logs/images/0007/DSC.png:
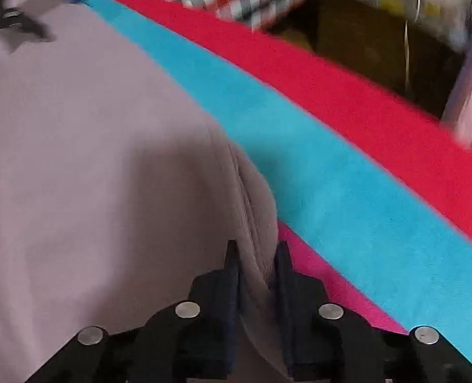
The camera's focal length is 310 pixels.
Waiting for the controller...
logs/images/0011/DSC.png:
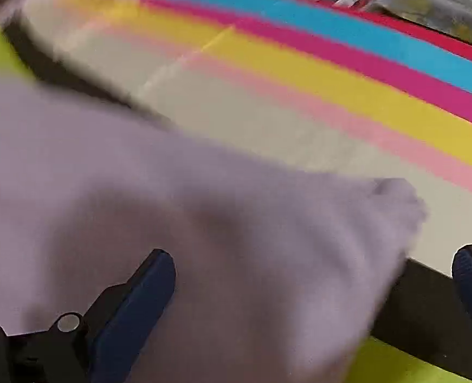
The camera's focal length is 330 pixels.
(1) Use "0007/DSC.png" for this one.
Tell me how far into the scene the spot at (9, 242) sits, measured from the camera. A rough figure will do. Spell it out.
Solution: seventeen centimetres
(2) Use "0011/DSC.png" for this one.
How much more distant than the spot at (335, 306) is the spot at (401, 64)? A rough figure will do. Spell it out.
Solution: fourteen centimetres
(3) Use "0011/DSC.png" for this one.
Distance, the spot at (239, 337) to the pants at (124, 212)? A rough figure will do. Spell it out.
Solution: seven centimetres
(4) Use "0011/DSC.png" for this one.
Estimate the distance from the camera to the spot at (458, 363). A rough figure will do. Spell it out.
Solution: eleven centimetres
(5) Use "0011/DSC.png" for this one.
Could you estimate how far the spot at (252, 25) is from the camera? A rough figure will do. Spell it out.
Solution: thirty-two centimetres
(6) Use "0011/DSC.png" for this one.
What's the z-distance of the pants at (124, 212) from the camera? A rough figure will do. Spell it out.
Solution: fifteen centimetres
